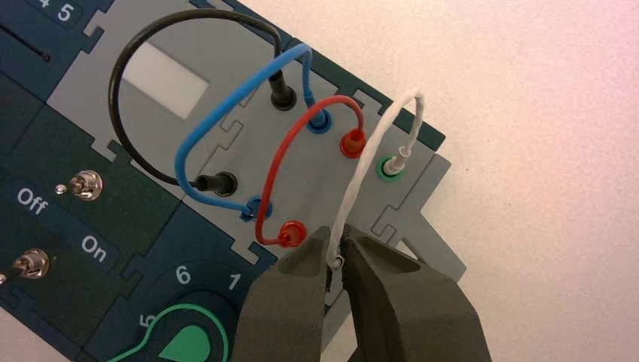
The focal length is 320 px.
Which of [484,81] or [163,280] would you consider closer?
[163,280]

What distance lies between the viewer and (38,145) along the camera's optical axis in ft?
0.60

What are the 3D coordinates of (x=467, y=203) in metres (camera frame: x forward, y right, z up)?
(0.252, 0.121, -0.016)

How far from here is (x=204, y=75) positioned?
178mm

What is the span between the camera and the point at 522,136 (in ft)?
0.82

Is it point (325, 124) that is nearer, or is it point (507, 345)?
point (325, 124)

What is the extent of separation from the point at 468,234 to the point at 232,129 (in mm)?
195

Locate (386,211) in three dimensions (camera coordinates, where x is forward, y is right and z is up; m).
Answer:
(0.170, 0.038, -0.015)

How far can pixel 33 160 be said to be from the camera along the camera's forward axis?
0.596 feet

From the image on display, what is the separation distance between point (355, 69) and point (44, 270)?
247mm

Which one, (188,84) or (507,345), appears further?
(507,345)

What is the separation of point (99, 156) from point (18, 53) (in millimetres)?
78

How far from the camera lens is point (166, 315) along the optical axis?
15.5 cm

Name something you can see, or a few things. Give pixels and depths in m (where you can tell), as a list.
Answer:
- green-ringed socket [389, 168]: 0.164 m
- white wire [351, 197]

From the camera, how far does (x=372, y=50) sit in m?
0.26

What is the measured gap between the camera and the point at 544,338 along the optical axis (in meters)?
0.24

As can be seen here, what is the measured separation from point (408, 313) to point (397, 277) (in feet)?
0.05

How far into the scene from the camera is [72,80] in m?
0.18
